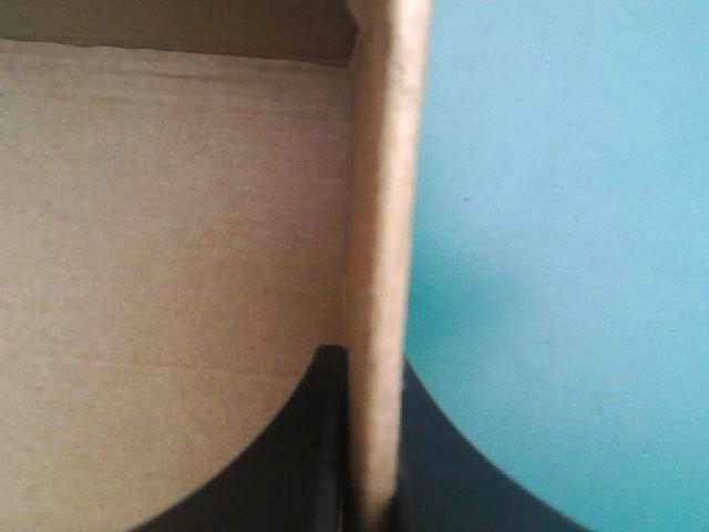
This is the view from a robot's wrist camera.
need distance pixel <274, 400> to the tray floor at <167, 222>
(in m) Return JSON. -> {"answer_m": 0.061}
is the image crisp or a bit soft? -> a bit soft
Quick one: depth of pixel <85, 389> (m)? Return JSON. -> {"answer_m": 0.167}
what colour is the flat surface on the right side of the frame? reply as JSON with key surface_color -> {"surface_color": "light blue"}
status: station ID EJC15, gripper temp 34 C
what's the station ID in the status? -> EJC15
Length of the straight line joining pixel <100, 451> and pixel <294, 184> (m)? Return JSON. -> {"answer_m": 0.103}
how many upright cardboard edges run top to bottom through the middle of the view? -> There is one.
